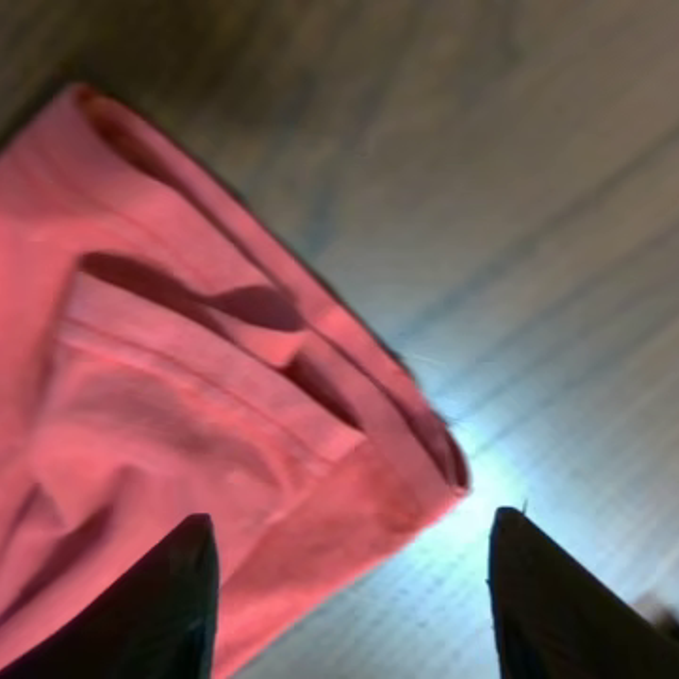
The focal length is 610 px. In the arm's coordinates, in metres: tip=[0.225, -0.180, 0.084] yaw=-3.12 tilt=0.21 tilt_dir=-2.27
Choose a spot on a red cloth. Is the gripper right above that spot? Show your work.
Red cloth: pixel (97, 374)
Going straight down, the gripper lands at: (305, 367)
Gap right in the image ≈ -0.061 m
Gap up in the image ≈ 0.000 m
Image right, in the arm's axes = (cos(yaw), sin(yaw)) = (cos(-3.12), sin(-3.12)) = (-1.000, -0.022)
Image up, in the arm's axes = (-sin(yaw), cos(yaw)) = (0.022, -1.000)
Move = gap right · image right + gap up · image up = -0.061 · (-1.000, -0.022) + 0.000 · (0.022, -1.000) = (0.061, 0.001) m
Goal = tip + move = (0.225, -0.180) + (0.061, 0.001) = (0.286, -0.179) m
Distance to move = √(0.061² + 0.001²) = 0.061 m
Lined up (within 0.02 m)? 0.061 ≥ 0.02, so no
